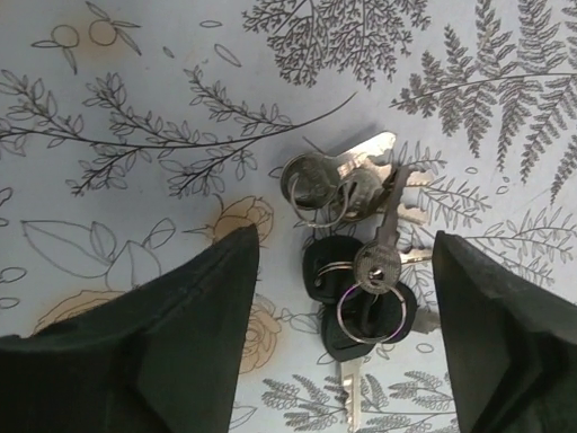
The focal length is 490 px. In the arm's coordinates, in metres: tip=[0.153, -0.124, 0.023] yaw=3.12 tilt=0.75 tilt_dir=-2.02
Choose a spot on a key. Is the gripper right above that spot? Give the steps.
Key: pixel (379, 265)
Going straight down, the gripper lands at: (331, 229)
Offset right in the image ≈ 0.013 m
Offset up in the image ≈ -0.011 m
Image right, in the arm's axes = (cos(yaw), sin(yaw)) = (cos(3.12), sin(3.12)) = (-1.000, 0.022)
Image up, in the arm's axes = (-sin(yaw), cos(yaw)) = (-0.022, -1.000)
Move = offset right × image right + offset up × image up = 0.013 × (-1.000, 0.022) + (-0.011) × (-0.022, -1.000) = (-0.013, 0.011) m
New position = tip + move = (0.153, -0.124) + (-0.013, 0.011) = (0.140, -0.113) m
Length of the move = √((-0.013)² + 0.011²) = 0.017 m
Lined up (within 0.02 m)? 0.017 < 0.02, so yes
